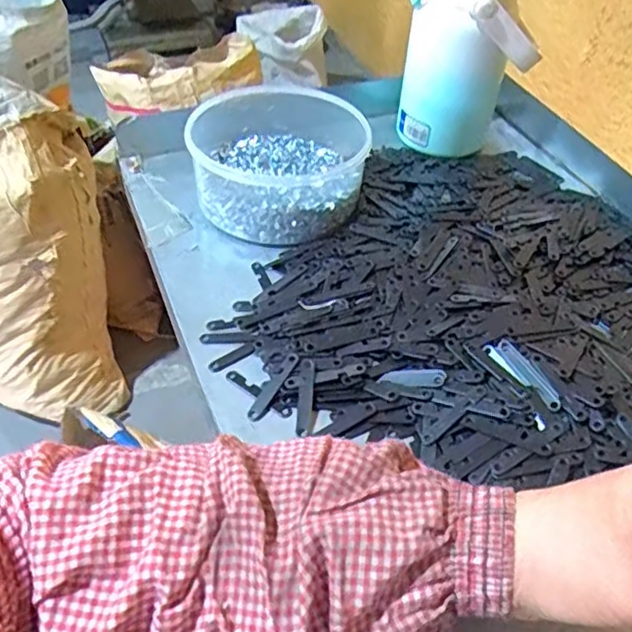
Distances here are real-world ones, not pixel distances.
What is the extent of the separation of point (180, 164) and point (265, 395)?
0.918 feet

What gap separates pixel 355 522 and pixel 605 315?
29.9 centimetres

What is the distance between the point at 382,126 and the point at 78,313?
0.837m

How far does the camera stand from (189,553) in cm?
26.8

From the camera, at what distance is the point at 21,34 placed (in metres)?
1.376

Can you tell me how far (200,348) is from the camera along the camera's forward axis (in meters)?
0.440

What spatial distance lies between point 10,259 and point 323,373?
0.927 metres

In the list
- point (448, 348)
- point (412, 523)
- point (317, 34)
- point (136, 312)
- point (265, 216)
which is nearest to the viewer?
point (412, 523)

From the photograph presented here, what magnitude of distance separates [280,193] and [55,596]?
33.7 cm

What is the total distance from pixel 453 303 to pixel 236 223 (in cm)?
18.6

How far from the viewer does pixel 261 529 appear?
26.9cm

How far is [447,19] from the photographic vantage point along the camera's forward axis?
0.556 m

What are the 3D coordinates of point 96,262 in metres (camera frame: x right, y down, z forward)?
(-0.469, -0.114, 1.371)

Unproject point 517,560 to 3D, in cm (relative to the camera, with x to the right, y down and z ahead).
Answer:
(8.3, 10.0, 26.3)

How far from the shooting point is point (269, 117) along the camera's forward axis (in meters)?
0.596

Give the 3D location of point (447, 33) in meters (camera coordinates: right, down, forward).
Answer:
(0.115, -0.247, 0.562)

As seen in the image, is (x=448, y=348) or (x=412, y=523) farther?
(x=448, y=348)

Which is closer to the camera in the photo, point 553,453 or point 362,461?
point 362,461

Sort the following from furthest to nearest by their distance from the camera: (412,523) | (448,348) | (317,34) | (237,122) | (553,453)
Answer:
(317,34), (237,122), (448,348), (553,453), (412,523)

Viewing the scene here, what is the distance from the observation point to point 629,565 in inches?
9.79

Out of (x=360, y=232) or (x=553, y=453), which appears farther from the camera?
(x=360, y=232)

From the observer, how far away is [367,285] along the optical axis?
476 millimetres

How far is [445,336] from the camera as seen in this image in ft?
1.419
